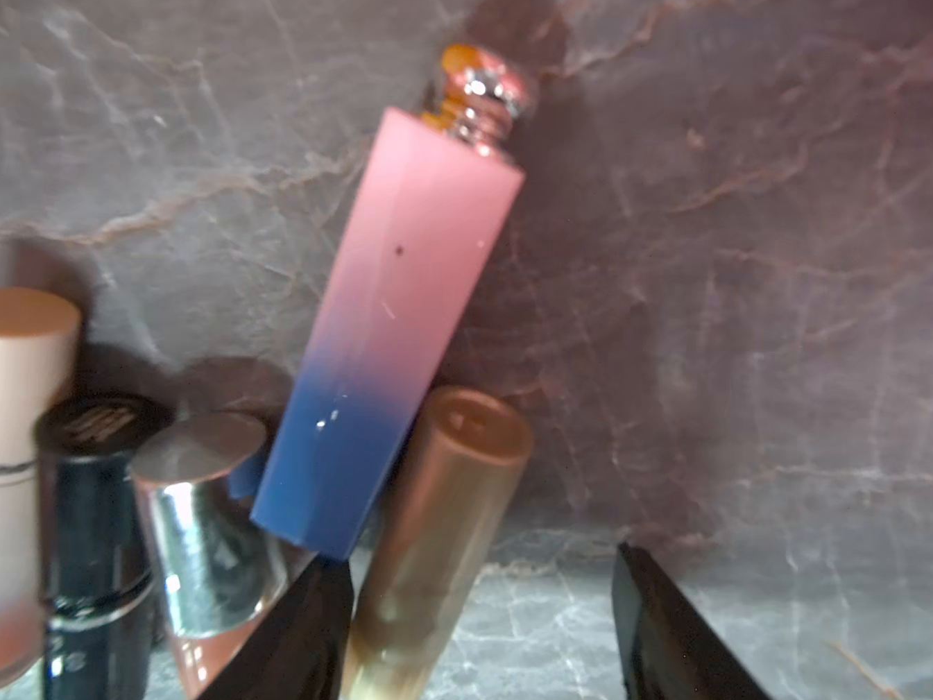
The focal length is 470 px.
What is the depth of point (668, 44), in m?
0.072
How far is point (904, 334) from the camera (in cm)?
8.1
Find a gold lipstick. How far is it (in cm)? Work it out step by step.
Pixel: (453, 484)
Edge pixels: (379, 536), (476, 576)
Size in the image = sqrt((476 - 379)**2 + (576 - 536)**2) = 105 px
Real size ~ 1.9 cm
Distance from the camera = focal length * real size / size in the image = 470 * 1.9 / 105 = 8.5 cm
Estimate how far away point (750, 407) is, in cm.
8.8
